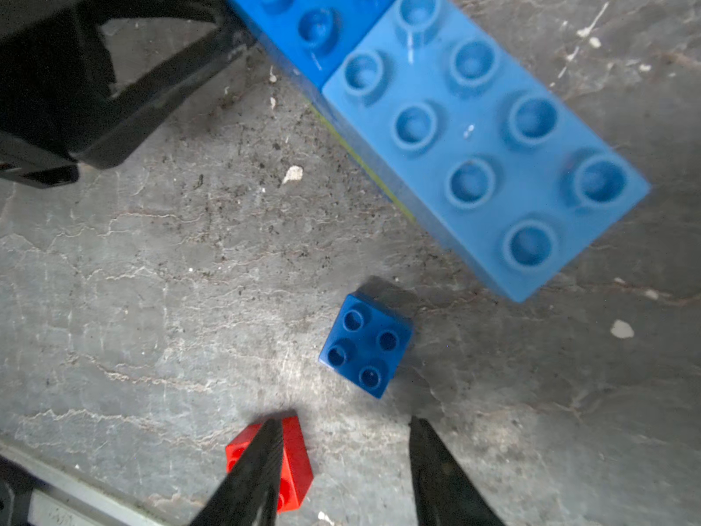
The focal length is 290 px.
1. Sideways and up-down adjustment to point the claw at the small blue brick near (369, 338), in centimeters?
right: 0.7, up: 0.4
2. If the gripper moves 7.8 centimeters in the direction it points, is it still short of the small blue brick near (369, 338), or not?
no
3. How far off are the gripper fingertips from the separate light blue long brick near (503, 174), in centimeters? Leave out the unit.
8.2
